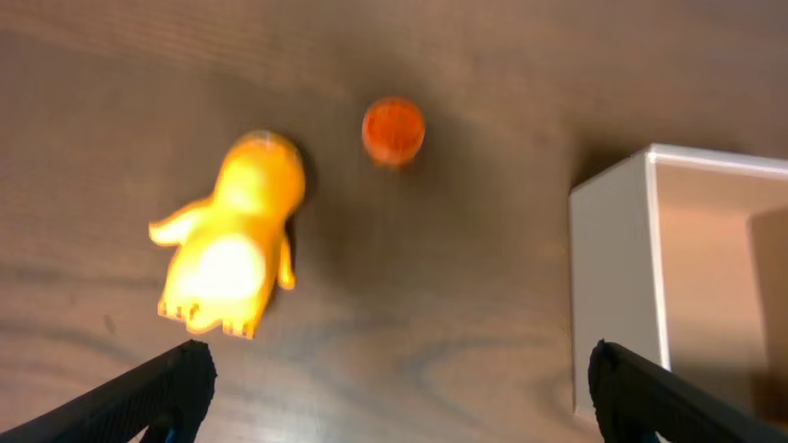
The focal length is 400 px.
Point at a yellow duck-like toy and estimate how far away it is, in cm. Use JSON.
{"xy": [225, 231], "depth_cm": 25.5}
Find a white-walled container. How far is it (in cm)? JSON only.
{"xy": [680, 214], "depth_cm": 36.9}
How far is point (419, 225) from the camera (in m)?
0.339
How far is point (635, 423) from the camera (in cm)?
7.8
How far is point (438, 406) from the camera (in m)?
0.307
